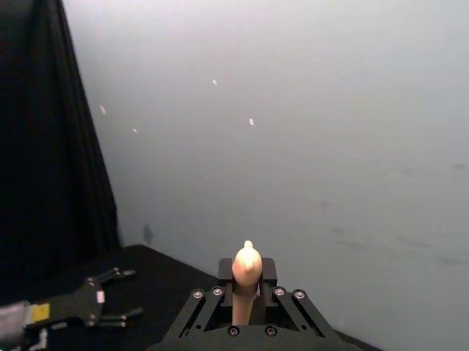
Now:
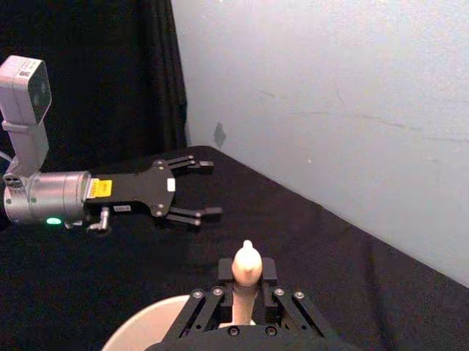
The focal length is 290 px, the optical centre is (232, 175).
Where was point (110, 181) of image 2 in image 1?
[47, 305]
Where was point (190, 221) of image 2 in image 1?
[117, 324]
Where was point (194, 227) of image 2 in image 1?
[121, 328]
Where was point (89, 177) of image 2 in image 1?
[28, 304]
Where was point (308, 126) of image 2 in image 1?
[212, 222]
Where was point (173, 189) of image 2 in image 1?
[102, 300]
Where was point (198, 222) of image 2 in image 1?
[124, 324]
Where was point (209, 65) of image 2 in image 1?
[132, 177]
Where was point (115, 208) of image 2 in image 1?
[52, 327]
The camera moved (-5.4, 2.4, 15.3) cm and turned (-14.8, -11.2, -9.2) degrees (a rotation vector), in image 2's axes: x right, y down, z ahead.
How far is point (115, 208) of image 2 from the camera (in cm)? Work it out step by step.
Same point in image 1: (52, 327)
Lens distortion: small
Without the rotation = (52, 327) rotated by (14.8, 11.2, 9.2) degrees = (121, 211)
Disparity in x = 121 - 115 = 6 px, too small to triangulate
Depth by eye ~ 32.0 cm
